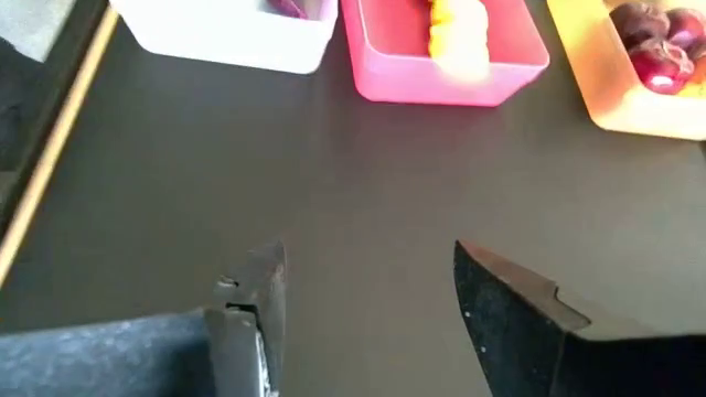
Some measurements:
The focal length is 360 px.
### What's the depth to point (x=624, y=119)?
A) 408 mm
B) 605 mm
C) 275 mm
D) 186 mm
A

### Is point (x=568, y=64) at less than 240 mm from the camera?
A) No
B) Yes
A

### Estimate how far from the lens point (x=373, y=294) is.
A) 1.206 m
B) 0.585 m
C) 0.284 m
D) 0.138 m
C

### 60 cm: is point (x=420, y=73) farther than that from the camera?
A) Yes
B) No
B

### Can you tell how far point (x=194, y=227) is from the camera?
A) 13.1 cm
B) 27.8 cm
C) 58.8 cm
B

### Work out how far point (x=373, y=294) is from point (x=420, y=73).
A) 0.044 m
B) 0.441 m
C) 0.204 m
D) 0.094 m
C

